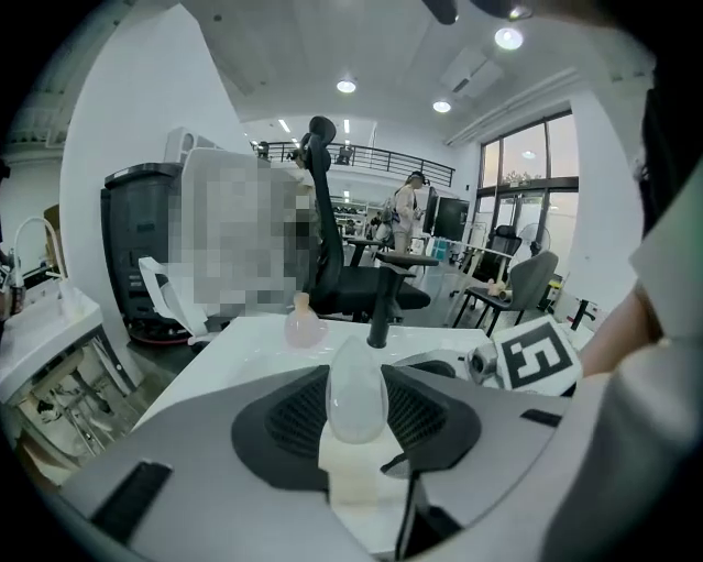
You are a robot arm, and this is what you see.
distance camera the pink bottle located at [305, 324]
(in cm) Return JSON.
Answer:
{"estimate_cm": 32.9}
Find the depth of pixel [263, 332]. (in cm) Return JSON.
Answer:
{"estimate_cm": 34.9}
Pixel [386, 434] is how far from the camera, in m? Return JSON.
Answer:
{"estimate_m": 0.189}
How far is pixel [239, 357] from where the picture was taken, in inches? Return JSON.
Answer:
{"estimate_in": 10.6}
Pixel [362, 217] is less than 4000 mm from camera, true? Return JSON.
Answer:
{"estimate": false}
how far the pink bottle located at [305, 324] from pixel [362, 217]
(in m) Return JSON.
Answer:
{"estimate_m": 5.516}
